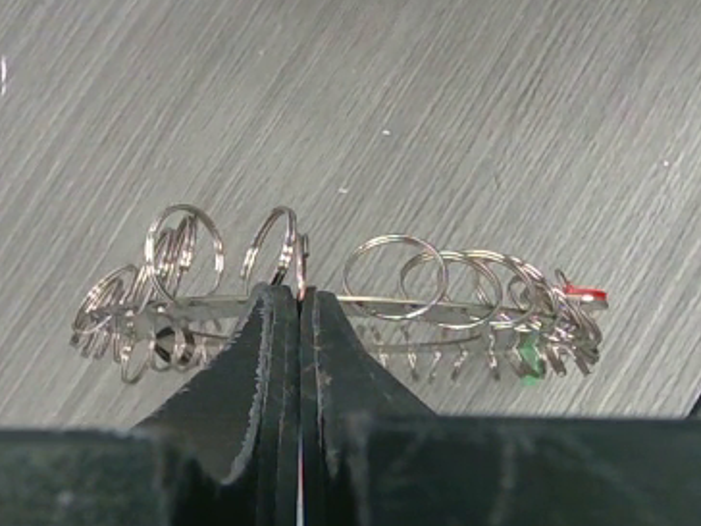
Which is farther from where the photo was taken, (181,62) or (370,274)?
(181,62)

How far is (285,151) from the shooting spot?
0.361 m

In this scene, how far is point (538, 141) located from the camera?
13.51 inches

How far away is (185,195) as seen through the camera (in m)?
0.365

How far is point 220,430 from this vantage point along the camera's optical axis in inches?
3.09

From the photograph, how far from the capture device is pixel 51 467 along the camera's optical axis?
0.109 ft

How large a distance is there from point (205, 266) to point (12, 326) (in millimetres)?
103

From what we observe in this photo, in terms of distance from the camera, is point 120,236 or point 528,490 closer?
point 528,490

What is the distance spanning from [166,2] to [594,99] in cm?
22.0

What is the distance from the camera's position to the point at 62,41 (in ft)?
1.282

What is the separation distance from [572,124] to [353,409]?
0.286m

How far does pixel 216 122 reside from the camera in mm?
369

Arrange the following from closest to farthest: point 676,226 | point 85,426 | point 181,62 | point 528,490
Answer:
point 528,490 → point 676,226 → point 85,426 → point 181,62

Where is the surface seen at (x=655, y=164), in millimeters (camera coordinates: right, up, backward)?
(133, 43, -334)

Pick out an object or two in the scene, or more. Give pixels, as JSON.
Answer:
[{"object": "keyring", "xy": [351, 305]}]

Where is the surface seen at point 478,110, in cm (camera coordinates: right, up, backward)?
(5.9, 7.1, -34.9)

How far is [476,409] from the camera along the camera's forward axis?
12.96 inches

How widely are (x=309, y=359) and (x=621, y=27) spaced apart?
0.300 metres
